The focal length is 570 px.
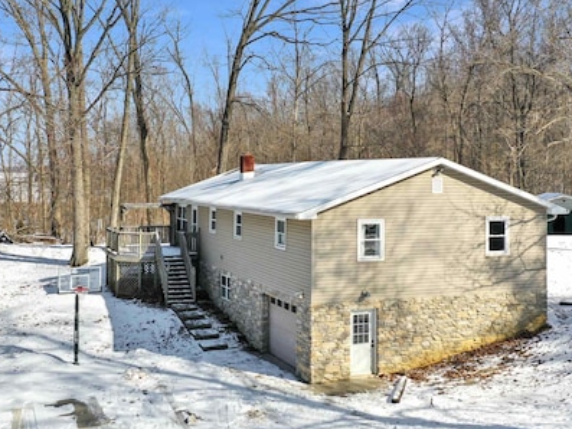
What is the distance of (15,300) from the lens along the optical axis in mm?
19189

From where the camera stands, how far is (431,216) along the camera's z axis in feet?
49.3

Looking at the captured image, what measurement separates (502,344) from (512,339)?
51 cm

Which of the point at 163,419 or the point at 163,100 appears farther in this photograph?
the point at 163,100

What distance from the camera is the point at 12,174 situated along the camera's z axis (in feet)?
136

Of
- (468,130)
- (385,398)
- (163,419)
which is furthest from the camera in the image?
(468,130)

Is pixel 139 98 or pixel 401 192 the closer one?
pixel 401 192

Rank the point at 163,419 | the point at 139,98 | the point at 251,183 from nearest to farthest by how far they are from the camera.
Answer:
the point at 163,419 < the point at 251,183 < the point at 139,98

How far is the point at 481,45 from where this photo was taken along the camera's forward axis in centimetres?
3676

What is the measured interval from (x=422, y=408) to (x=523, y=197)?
6.92m

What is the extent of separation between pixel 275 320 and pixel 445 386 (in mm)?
4760

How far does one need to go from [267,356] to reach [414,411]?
503cm

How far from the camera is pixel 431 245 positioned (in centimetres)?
1508

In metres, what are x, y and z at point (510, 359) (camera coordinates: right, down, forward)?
(5.57, 3.59, 14.68)

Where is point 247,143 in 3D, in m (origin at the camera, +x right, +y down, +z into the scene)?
(-3.35, -6.10, 48.61)

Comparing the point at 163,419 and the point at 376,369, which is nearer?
the point at 163,419

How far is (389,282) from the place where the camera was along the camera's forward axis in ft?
48.3

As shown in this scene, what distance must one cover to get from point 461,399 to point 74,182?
1692 centimetres

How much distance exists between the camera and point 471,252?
15609 millimetres

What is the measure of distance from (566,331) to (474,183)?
4.59 meters

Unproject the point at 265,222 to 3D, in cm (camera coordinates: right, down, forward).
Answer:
(-57, 22, 1591)

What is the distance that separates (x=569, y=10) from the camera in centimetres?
2755

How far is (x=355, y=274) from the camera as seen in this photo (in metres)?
14.3
